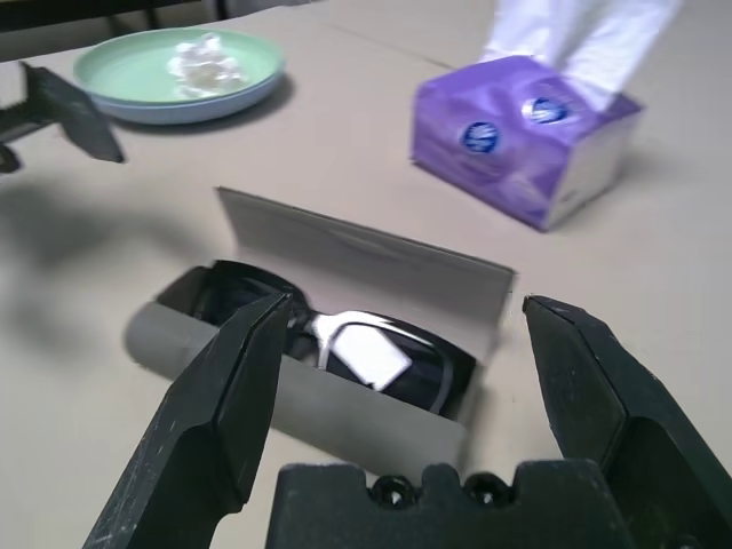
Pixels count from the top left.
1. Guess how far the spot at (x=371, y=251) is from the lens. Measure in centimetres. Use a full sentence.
The distance between the camera and the spot at (x=371, y=251) comes out to 21.9 cm.
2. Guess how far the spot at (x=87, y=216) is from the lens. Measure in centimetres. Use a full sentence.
The distance between the camera and the spot at (x=87, y=216) comes out to 29.8 cm.
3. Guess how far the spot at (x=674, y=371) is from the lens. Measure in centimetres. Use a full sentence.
The distance between the camera and the spot at (x=674, y=371) comes out to 21.1 cm.
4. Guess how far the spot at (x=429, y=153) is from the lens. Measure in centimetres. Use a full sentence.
The distance between the camera and the spot at (x=429, y=153) comes out to 32.7 cm.
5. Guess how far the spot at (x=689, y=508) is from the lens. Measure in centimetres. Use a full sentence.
The distance between the camera and the spot at (x=689, y=508) comes out to 6.6 cm.
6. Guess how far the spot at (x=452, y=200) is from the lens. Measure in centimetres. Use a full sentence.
The distance between the camera and the spot at (x=452, y=200) comes out to 31.5 cm.
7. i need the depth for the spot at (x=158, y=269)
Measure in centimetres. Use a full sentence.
The z-distance from the camera to the spot at (x=158, y=269) is 26.1 cm.
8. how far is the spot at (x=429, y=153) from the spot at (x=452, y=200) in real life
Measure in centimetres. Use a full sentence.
The direct distance between the spot at (x=452, y=200) and the spot at (x=429, y=153) works out to 4.0 cm.
